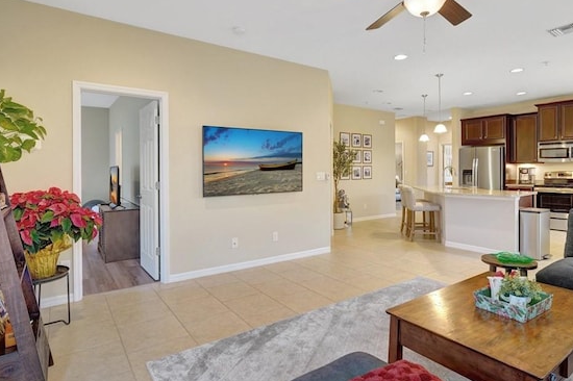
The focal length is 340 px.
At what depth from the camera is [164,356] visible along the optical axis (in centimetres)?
237

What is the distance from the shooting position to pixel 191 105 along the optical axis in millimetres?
4043

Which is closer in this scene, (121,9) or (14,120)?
(14,120)

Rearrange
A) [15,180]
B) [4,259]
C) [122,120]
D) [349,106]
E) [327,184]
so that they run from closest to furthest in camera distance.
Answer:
[4,259]
[15,180]
[327,184]
[122,120]
[349,106]

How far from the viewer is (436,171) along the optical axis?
1081 centimetres

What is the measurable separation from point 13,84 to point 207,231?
2333 millimetres

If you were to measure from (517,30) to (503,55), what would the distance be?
89 cm

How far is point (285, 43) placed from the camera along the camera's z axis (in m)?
4.15

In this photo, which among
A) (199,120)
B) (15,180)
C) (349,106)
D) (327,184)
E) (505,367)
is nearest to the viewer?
(505,367)

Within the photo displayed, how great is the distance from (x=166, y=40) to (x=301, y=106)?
1971mm

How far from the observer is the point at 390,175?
912 cm

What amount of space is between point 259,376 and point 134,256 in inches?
143

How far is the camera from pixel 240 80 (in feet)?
14.4

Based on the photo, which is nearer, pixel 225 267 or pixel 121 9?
pixel 121 9

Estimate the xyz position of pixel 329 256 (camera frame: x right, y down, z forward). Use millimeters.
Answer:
(640, 975, 5030)

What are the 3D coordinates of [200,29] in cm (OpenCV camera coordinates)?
(-93, -175, 377)

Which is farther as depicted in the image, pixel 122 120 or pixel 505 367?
pixel 122 120

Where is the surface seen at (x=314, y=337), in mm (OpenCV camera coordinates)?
(210, 1112, 2575)

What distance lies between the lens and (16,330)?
5.77 feet

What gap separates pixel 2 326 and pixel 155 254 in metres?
2.17

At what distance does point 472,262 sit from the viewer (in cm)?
457

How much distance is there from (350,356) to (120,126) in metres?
6.67

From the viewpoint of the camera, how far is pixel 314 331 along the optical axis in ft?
8.77
